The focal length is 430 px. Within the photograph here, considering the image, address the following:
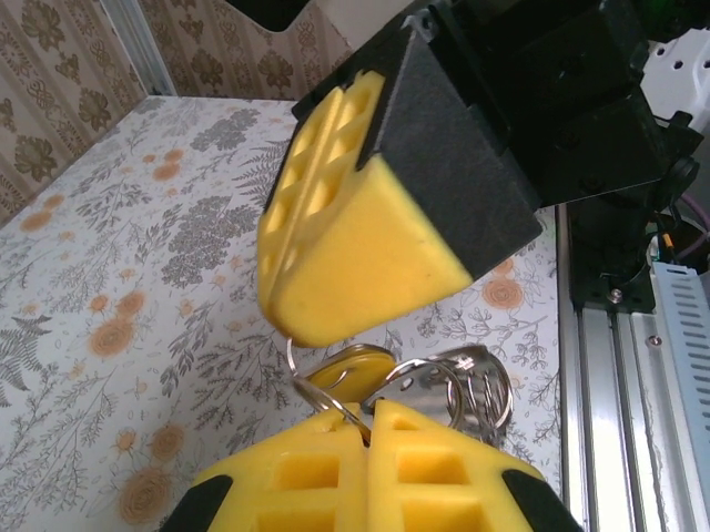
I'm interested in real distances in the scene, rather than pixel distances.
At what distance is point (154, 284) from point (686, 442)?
51.9cm

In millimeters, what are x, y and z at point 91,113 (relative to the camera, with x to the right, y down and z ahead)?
(-461, -264, 737)

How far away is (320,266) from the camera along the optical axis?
0.086m

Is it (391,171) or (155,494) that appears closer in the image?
(391,171)

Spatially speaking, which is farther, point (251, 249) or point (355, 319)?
point (251, 249)

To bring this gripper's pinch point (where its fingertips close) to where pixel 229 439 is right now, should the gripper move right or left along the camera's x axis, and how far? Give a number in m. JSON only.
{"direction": "left", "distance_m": 0.111}

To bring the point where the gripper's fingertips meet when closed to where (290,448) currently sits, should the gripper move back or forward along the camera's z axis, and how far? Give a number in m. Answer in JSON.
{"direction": "back", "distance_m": 0.022}

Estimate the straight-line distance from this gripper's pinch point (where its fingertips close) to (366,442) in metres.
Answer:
0.020

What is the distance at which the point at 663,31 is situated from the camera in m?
0.188

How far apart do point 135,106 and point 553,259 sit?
789 mm

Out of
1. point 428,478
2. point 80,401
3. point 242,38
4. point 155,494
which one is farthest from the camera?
point 242,38

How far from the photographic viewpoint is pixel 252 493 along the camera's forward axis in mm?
60

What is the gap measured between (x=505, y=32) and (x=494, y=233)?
0.175 ft

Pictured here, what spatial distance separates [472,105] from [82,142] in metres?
0.811

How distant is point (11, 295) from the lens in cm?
49.7

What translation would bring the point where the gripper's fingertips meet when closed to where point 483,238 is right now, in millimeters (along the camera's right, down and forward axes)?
(26, -41, 3)

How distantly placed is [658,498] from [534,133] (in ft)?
1.052

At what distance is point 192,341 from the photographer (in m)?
0.430

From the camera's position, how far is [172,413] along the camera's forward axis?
0.381m

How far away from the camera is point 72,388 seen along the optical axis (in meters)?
0.408

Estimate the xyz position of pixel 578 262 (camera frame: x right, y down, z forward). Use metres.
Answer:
(0.224, -0.005, 0.438)

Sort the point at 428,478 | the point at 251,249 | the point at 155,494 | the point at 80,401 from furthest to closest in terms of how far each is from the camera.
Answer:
the point at 251,249 > the point at 80,401 > the point at 155,494 > the point at 428,478

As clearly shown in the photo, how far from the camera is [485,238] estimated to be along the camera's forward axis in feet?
0.318

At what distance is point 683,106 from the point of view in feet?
1.078

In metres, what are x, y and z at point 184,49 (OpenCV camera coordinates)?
(-0.322, -0.402, 0.792)

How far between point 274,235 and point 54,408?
41.6 centimetres

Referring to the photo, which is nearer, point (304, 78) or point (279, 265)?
point (279, 265)
